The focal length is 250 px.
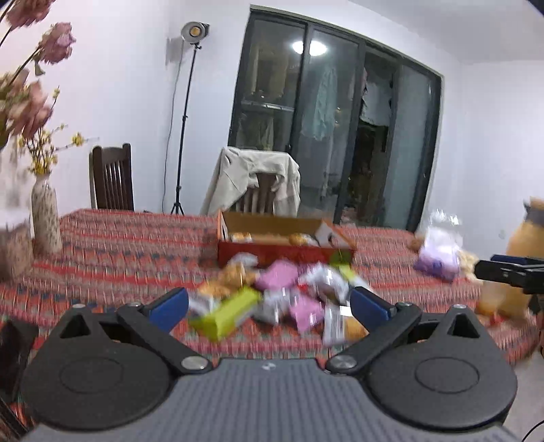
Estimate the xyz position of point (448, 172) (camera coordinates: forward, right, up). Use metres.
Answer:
(2.414, 2.110, 0.637)

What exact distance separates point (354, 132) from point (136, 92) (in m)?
1.967

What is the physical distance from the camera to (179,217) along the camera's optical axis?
833 millimetres

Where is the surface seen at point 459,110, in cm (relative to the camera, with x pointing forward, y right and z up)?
(223.0, 233.1, 142.9)

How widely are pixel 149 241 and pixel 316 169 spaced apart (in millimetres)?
2068

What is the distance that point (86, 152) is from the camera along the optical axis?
2.476ft

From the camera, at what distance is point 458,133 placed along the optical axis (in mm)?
2290

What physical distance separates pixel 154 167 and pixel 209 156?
496mm

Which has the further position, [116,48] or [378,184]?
[378,184]

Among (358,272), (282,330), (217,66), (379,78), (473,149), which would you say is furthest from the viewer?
(379,78)

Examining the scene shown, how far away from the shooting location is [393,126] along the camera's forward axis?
2.333m

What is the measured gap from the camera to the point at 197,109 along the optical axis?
1.809 meters

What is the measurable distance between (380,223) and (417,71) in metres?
1.881

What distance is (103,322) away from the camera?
76 mm

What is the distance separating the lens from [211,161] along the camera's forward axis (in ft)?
6.615

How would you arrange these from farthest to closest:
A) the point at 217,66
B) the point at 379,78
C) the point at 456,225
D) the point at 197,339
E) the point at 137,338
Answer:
the point at 379,78
the point at 217,66
the point at 456,225
the point at 197,339
the point at 137,338

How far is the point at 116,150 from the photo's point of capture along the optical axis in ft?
3.303

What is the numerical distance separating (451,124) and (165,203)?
322.2cm

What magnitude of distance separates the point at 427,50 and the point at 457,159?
1357 millimetres

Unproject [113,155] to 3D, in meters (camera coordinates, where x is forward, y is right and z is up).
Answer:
(0.976, -0.720, 0.328)

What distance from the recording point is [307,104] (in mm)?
2204

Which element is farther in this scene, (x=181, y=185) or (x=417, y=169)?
(x=417, y=169)

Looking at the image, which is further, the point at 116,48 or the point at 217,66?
the point at 217,66
